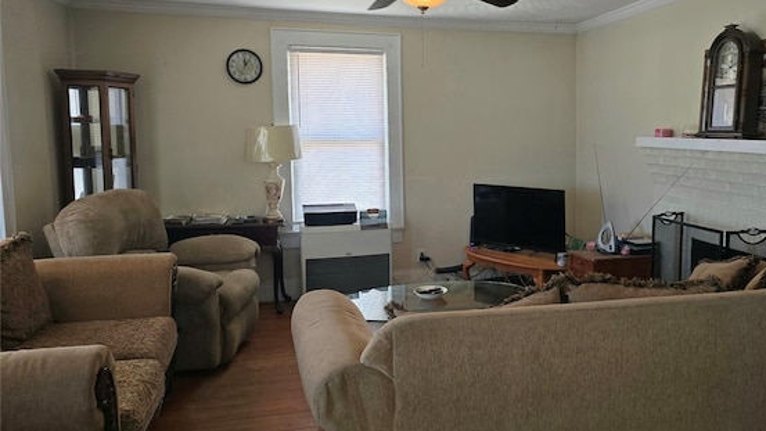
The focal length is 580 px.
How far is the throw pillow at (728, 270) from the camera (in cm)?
217.0
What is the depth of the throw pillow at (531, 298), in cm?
193.1
